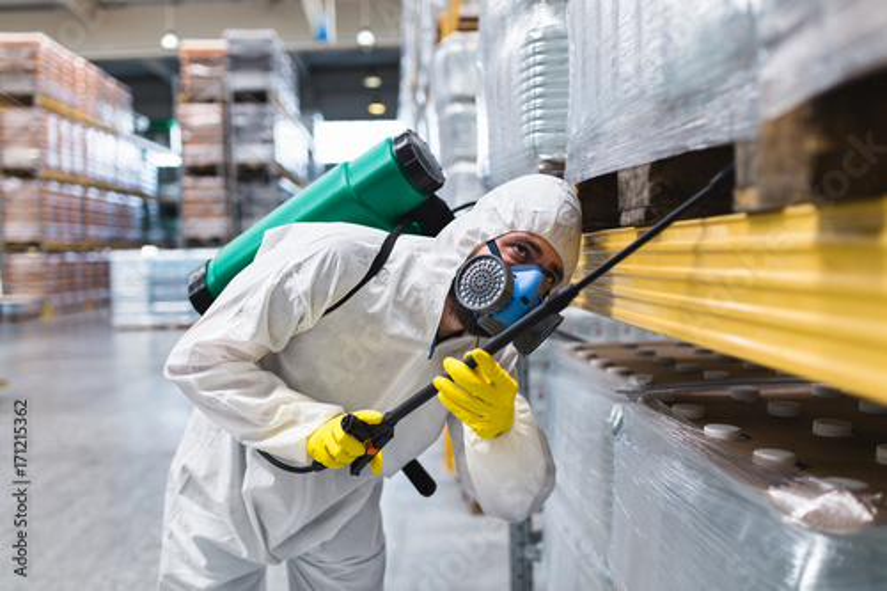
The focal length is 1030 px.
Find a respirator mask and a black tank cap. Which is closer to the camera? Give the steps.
Respirator mask: at (504, 297), depth ≈ 167.9 cm
Black tank cap: at (417, 162), depth ≈ 204.6 cm
Compare the depths: 167.9 < 204.6
Closer to the camera: respirator mask
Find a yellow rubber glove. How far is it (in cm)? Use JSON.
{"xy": [479, 394], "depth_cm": 176.2}
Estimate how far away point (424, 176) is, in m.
2.067
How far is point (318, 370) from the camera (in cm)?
203.5
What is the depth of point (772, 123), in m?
1.077
